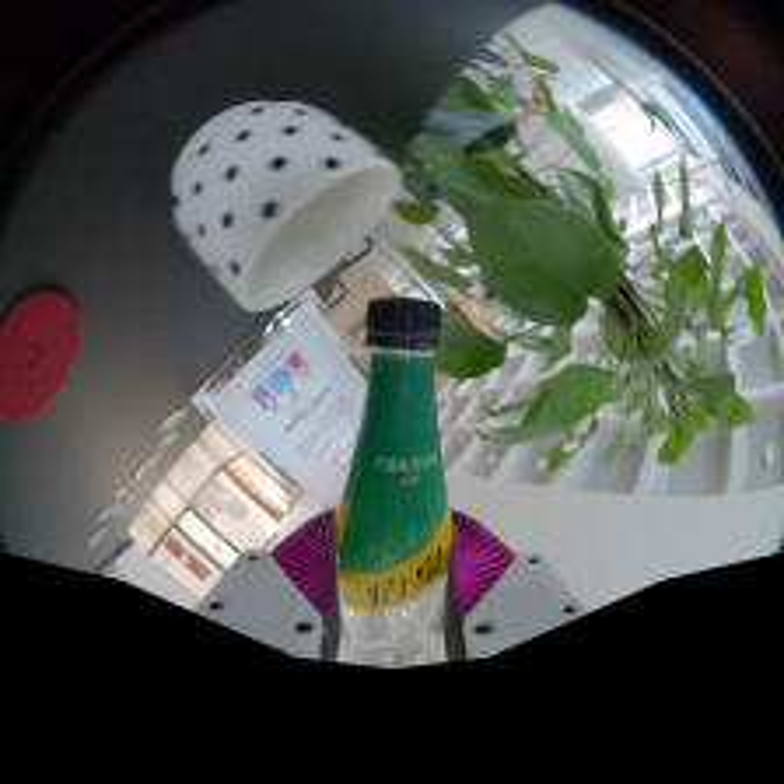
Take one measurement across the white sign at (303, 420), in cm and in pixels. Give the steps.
True span: about 19.8 cm
Edge pixels: (270, 456), (353, 366)
Span in pixels = sqrt((353 - 270)^2 + (456 - 366)^2) = 122 px
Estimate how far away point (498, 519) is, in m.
3.041
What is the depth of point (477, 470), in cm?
462.3
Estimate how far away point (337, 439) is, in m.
0.504
